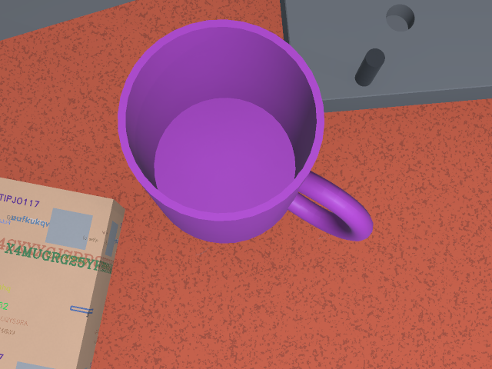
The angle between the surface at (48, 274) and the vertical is 90°.
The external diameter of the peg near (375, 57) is 0.9 centimeters.
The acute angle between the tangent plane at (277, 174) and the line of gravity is 90°.
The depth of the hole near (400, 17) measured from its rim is 1.5 centimeters.
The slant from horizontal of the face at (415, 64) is 0°.
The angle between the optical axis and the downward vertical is 9°.
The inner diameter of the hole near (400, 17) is 1.5 centimeters.
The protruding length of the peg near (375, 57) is 3.2 centimeters.
